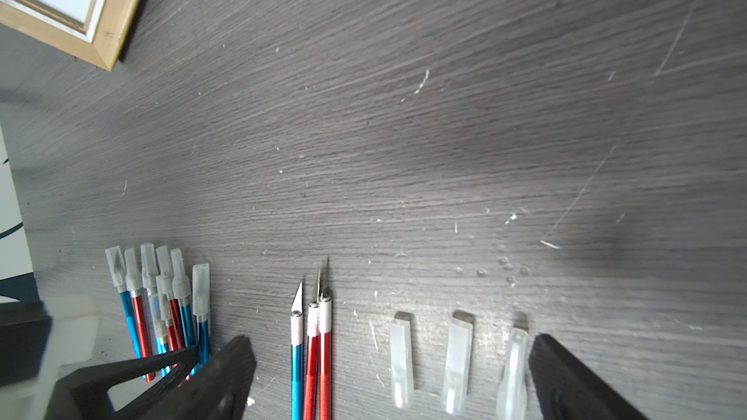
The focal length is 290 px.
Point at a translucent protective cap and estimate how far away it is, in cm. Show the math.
Location: (399, 326)
Endpoints: (399, 319), (403, 408)
Apparent span = sqrt((403 - 399)**2 + (408 - 319)**2) = 89 px
True span ~ 5.3 cm
Distance from the camera = focal length * true span / apparent span = 290 * 5.3 / 89 = 17.3 cm
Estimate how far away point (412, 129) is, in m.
0.146
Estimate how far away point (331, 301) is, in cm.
18.6
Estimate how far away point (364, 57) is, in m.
0.154
